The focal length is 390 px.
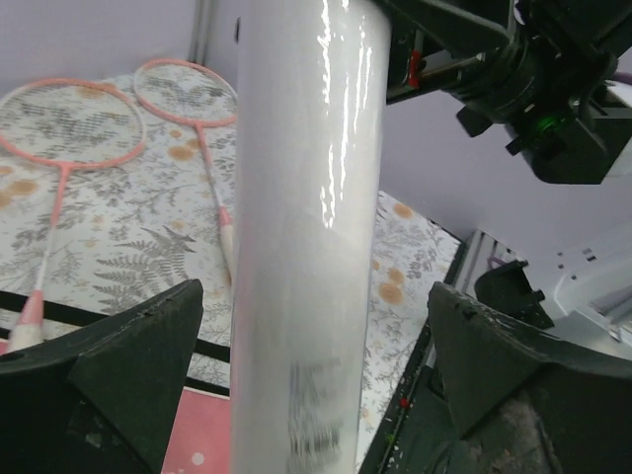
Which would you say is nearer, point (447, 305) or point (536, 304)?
point (447, 305)

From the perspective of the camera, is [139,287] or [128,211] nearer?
[139,287]

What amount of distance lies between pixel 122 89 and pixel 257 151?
68.7cm

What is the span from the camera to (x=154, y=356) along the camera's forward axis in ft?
0.345

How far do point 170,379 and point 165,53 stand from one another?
0.876 metres

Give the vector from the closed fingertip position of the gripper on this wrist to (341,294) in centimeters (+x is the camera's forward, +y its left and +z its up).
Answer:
(0.1, -1.1, -0.2)

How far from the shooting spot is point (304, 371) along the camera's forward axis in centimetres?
14.7

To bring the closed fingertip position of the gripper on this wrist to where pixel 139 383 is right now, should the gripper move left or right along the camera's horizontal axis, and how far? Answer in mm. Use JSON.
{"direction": "left", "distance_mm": 43}

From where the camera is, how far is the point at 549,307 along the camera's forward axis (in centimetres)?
43.3

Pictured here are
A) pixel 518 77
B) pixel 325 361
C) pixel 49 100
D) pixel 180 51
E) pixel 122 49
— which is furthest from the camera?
pixel 180 51

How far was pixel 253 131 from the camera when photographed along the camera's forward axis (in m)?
0.149

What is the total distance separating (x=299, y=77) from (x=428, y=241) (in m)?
0.600

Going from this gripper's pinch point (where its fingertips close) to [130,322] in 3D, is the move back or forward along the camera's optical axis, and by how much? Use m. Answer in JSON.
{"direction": "back", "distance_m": 0.051}

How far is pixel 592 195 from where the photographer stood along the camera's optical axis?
659 mm

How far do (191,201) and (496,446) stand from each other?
1.758ft

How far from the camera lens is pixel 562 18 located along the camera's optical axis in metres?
0.224

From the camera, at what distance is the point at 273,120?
0.475 feet

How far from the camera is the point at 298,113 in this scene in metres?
0.143

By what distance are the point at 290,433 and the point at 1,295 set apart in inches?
15.31

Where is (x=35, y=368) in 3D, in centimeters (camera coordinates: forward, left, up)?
(6.3, 4.7, -2.1)

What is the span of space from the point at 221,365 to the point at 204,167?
34.2cm

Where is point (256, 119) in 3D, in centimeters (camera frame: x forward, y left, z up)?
(14.8, 2.4, 4.7)

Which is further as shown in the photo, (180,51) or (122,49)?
(180,51)

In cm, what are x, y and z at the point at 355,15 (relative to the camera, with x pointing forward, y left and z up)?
(14.4, -1.5, 8.5)

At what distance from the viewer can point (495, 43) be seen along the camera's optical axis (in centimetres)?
15.5

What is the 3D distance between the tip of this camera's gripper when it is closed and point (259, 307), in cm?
2.2

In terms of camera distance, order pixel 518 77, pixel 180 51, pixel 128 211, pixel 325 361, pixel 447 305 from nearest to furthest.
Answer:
pixel 447 305 < pixel 325 361 < pixel 518 77 < pixel 128 211 < pixel 180 51
